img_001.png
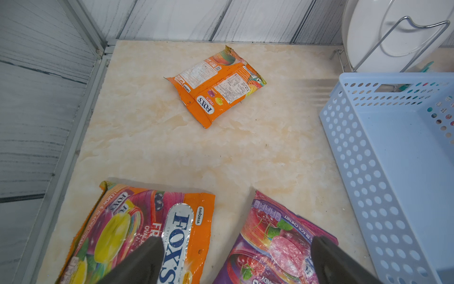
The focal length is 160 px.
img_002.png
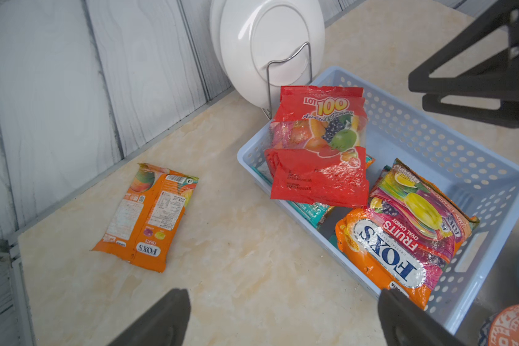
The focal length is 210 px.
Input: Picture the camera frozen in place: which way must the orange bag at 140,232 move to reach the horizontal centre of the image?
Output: right
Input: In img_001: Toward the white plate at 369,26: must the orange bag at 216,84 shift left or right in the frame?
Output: right
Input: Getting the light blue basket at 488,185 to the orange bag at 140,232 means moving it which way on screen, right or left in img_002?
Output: left
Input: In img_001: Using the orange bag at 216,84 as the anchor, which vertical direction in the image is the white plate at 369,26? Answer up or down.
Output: up
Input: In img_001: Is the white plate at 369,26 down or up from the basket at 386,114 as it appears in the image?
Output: up
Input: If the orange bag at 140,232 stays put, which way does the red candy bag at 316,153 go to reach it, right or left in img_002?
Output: left
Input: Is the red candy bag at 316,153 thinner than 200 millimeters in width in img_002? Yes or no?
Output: yes
